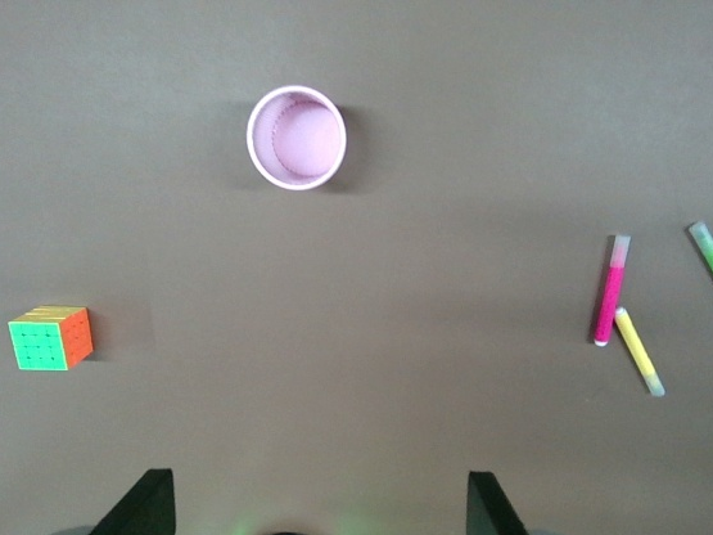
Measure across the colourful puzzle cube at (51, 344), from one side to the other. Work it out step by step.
Physical size: about 7.7 cm
Opposite edges: (51, 306), (51, 369)
Size in the image = 369 - 306 = 63 px
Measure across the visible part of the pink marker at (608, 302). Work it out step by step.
Physical size: about 13.0 cm
Opposite edges: (600, 345), (623, 235)
Size in the image = sqrt((623 - 600)^2 + (345 - 235)^2) = 112 px
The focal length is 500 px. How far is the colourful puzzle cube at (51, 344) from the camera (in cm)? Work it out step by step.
Depth = focal length * physical size / size in the image = 500 * 7.7 / 63 = 61.1 cm
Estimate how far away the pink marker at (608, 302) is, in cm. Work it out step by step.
Depth = focal length * physical size / size in the image = 500 * 13.0 / 112 = 58.0 cm
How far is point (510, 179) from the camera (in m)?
0.544
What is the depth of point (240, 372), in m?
0.632
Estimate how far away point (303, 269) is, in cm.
58.6
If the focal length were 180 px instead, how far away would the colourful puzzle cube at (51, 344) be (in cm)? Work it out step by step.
Depth = focal length * physical size / size in the image = 180 * 7.7 / 63 = 22.0 cm
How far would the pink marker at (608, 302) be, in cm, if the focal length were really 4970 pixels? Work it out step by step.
Depth = focal length * physical size / size in the image = 4970 * 13.0 / 112 = 576.9 cm
